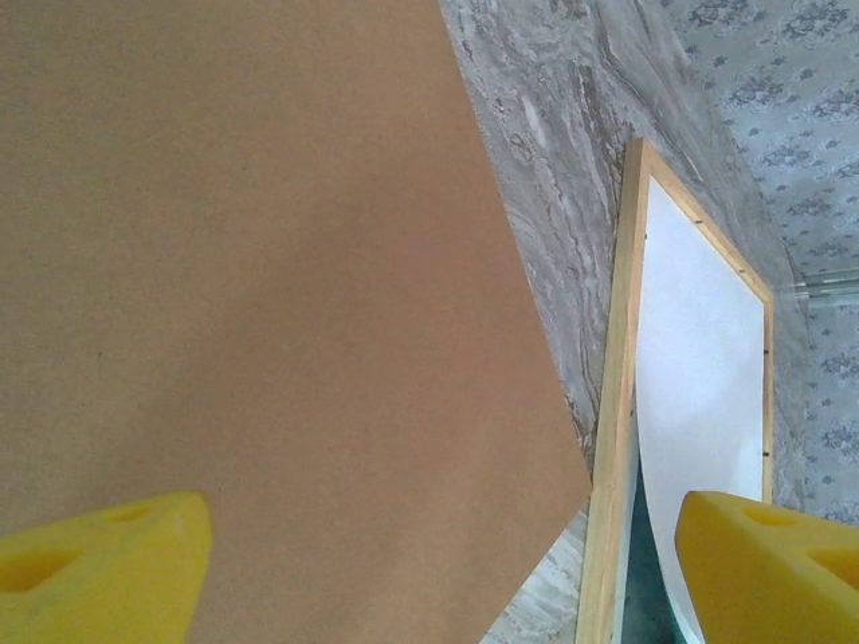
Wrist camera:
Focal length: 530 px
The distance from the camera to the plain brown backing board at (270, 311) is 19.2 centimetres.
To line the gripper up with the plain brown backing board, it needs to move 6.3 centimetres to the left.
